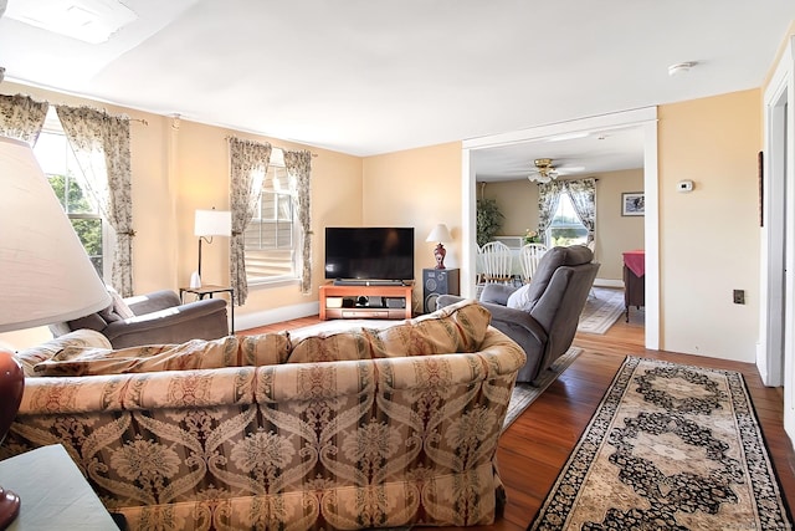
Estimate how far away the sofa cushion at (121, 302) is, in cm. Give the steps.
Edge pixels: (106, 285), (128, 318)
Actual size ≈ 26.5 cm
Apparent size = sqrt((128 - 106)^2 + (318 - 285)^2) = 40 px
Focal length ≈ 400 px
Depth = focal length * actual size / apparent size = 400 * 26.5 / 40 = 265.0 cm
